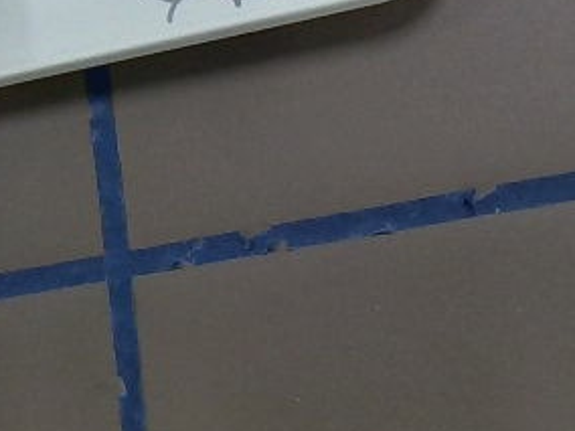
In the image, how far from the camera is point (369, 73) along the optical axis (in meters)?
0.34

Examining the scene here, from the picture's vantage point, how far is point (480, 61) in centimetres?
33.0

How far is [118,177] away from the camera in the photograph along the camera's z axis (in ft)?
1.16

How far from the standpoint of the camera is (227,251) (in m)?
0.34

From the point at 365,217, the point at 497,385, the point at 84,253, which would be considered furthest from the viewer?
the point at 84,253

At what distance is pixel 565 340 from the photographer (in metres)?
0.30

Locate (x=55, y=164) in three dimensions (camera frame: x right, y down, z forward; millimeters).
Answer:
(-88, -19, 361)

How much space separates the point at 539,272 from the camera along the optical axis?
311 mm

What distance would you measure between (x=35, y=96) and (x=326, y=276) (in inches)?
5.37

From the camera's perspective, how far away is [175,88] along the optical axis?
355 millimetres

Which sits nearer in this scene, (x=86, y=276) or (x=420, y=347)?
(x=420, y=347)

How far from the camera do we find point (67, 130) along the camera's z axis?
1.190ft

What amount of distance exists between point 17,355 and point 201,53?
13.2 cm

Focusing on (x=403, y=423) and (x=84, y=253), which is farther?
(x=84, y=253)

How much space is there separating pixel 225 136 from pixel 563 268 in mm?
129

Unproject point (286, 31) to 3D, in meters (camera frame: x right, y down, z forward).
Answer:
(0.000, -0.067, 0.350)

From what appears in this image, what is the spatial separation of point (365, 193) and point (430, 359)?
6.2 cm

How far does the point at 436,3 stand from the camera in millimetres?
338

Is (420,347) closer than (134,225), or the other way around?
(420,347)

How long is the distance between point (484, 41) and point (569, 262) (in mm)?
83

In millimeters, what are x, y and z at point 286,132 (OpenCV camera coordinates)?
(0, -30, 342)

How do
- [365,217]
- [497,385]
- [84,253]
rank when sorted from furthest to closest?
[84,253] > [365,217] > [497,385]

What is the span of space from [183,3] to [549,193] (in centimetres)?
15.2
